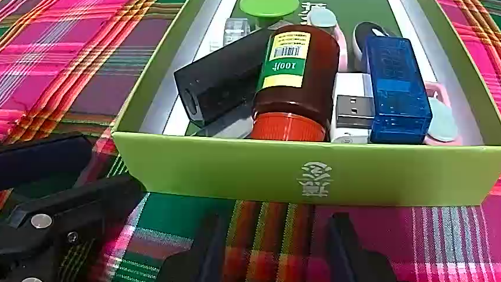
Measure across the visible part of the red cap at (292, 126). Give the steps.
Physical size ≈ 2.6 cm
Edge pixels: (253, 125), (323, 127)
Apparent size = √((323 − 253)² + (127 − 125)²) = 70 px
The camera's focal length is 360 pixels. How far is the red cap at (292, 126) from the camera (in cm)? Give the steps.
Depth = focal length × physical size ÷ apparent size = 360 × 2.6 ÷ 70 = 13.4 cm
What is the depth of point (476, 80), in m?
0.140
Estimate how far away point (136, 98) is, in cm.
13.6
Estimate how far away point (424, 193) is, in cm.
12.6
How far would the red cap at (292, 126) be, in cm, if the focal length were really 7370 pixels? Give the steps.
Depth = focal length × physical size ÷ apparent size = 7370 × 2.6 ÷ 70 = 273.7 cm
